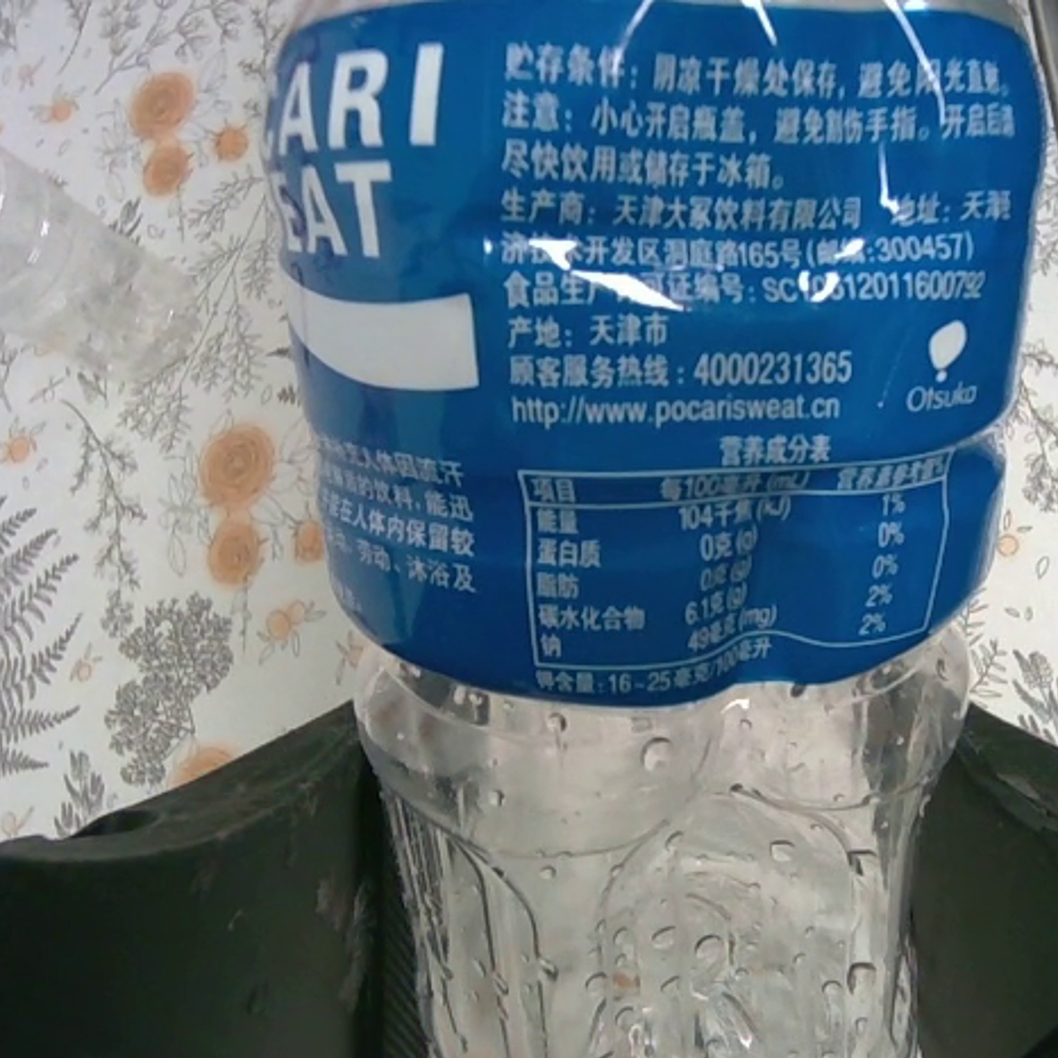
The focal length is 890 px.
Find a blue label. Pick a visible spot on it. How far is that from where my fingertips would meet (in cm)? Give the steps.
Where the fingertips would meet: at (668, 659), depth ≈ 14.9 cm
Blue label: at (657, 284), depth ≈ 5.4 cm
Forward = object depth - fingertip depth = 5.4 - 14.9 = -9.5 cm
Right of the fingertips ≈ -0.1 cm
Down from the fingertips ≈ -3.5 cm
Total distance = √(forward² + right² + down²) = √((-9.5)² + (-0.1)² + (-3.5)²) = 10.1 cm
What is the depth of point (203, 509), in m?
0.408
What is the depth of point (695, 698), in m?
0.067
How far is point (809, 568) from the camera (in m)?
0.065
